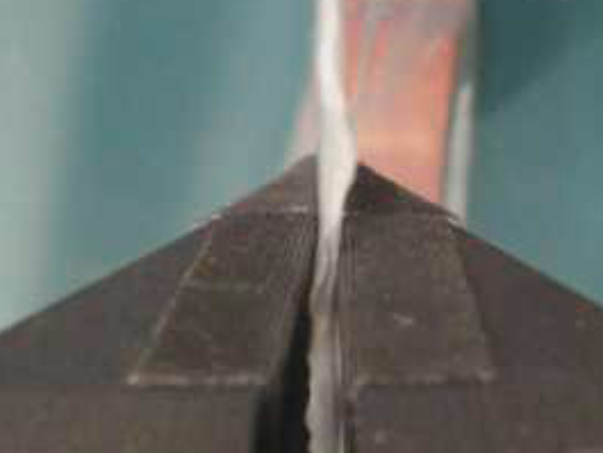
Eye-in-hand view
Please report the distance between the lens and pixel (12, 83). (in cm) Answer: 34.4 cm
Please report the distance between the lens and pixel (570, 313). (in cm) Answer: 10.3 cm
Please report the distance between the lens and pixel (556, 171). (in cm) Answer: 34.3 cm
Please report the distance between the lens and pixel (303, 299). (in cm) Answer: 12.0 cm
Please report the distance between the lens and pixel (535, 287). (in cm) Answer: 10.9 cm
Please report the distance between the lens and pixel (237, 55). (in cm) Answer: 33.8 cm
